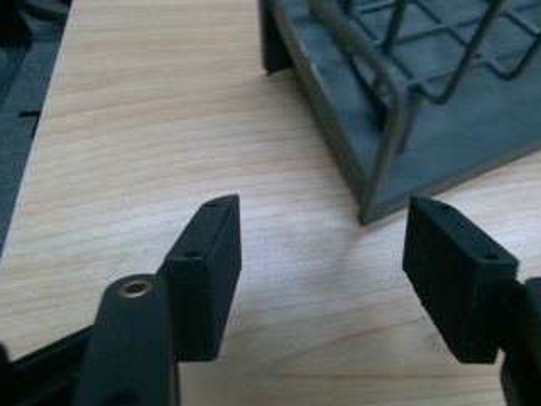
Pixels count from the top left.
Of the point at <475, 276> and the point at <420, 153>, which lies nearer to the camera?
the point at <475, 276>
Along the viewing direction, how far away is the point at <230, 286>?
8.9 cm
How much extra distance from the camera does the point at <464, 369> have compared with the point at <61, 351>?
4.5 cm
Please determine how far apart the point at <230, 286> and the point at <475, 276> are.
5.4 cm
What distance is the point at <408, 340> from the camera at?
11.4 cm
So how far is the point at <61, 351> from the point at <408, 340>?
9.6 cm
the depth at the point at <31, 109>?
92.5 cm
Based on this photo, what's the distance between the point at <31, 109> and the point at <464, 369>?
107.8 cm
